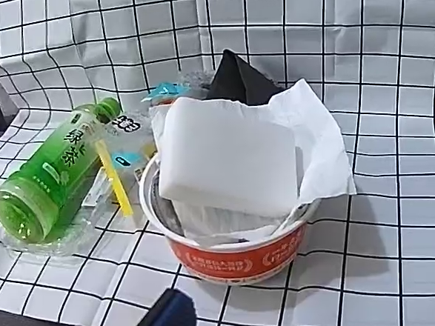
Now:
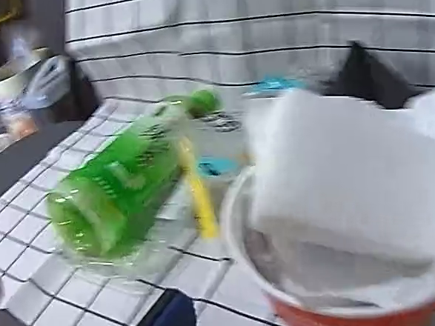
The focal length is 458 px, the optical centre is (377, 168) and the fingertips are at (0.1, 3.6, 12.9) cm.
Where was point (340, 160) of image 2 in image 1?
[219, 145]
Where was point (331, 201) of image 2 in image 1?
[215, 176]
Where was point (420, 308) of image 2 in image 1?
[279, 241]
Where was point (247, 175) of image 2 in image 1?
[153, 162]
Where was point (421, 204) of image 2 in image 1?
[278, 173]
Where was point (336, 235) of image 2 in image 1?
[220, 199]
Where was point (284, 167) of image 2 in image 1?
[181, 154]
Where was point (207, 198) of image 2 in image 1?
[121, 185]
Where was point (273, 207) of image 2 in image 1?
[175, 182]
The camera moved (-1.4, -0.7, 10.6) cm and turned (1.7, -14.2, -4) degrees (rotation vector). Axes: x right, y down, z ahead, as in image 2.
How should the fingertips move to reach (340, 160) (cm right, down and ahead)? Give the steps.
Same point in image 1: (219, 145)
Lens distortion: small
With the camera's turn undone = (219, 145) rotated by (-1.7, 14.2, 4) degrees = (340, 153)
Shift in y = 153 - 160 = -7 px, too small to triangulate
Estimated depth ≈ 22.0 cm
Right of the camera = (x - centre x) · depth / focal length = (340 - 377) · 22.0 / 458 = -1.8 cm
Down from the camera = (y - centre y) · depth / focal length = (160 - 168) · 22.0 / 458 = -0.4 cm
From the fingertips = (right, down, depth) - fingertips = (-1.8, -0.4, 22.0) - (0.1, 3.6, 12.9) = (-1.9, -4.0, 9.1) cm
Would the fingertips close on that exact spot? no
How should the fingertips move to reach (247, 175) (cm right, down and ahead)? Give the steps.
Same point in image 1: (153, 162)
Lens distortion: too large to triangulate
Estimated depth ≈ 26.9 cm
Right of the camera ≈ -7.8 cm
Down from the camera ≈ 0.5 cm
From the fingertips = (right, down, depth) - fingertips = (-7.8, 0.5, 26.9) - (0.1, 3.6, 12.9) = (-7.9, -3.1, 14.0) cm
Would the fingertips close on that exact spot? no
